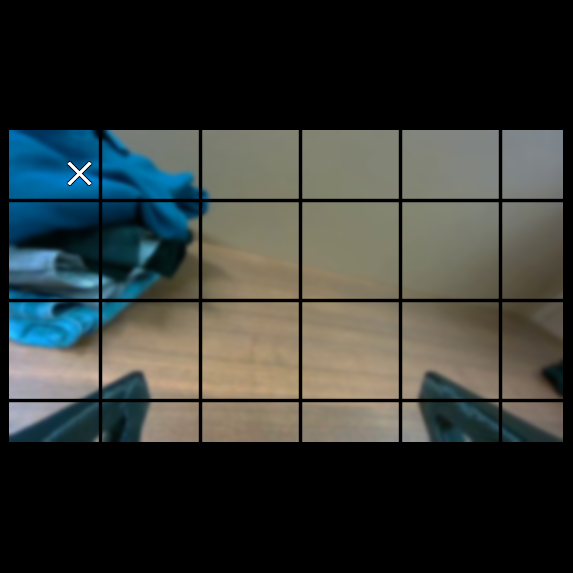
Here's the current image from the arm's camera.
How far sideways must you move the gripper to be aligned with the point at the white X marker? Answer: 21 centimetres to the left.
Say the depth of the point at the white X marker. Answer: 28 centimetres.
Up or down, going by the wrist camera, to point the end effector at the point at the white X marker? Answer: Up.
